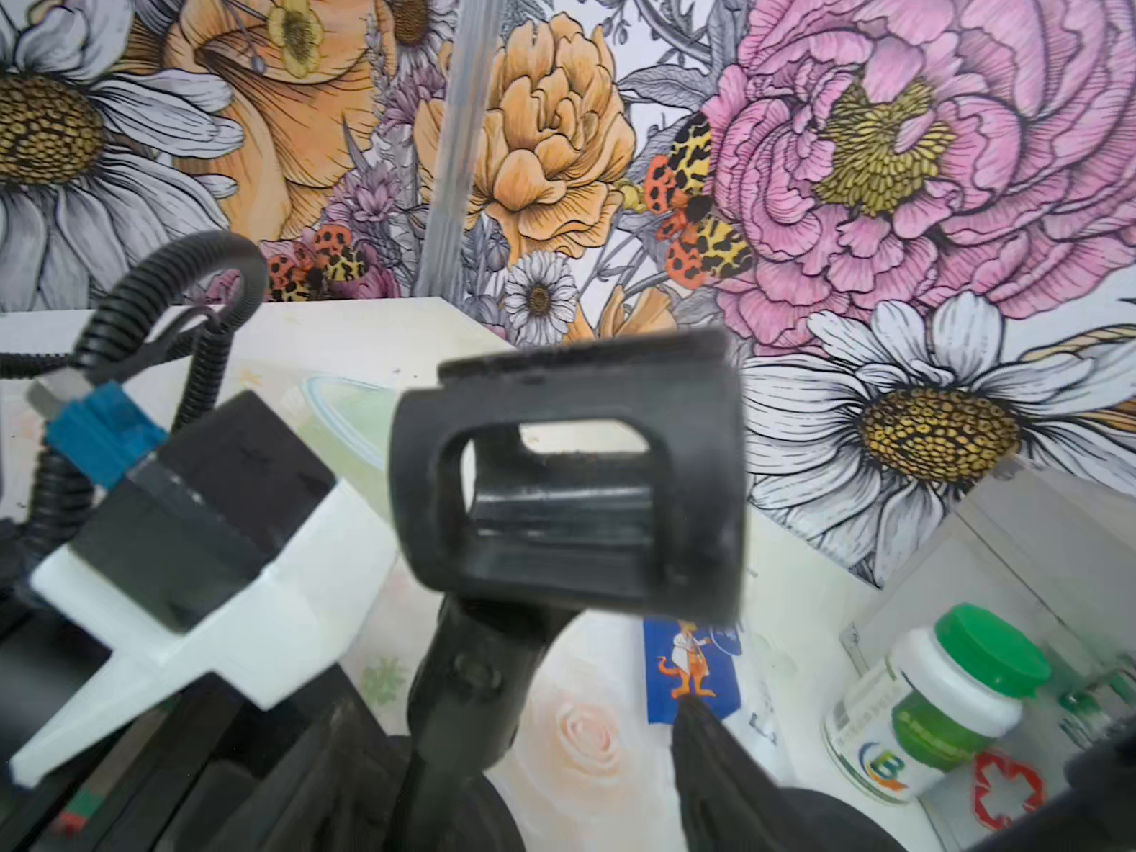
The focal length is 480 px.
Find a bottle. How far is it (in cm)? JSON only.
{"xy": [938, 697], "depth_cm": 23.5}
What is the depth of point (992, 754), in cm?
24.2
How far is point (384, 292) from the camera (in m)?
0.725
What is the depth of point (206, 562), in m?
0.075
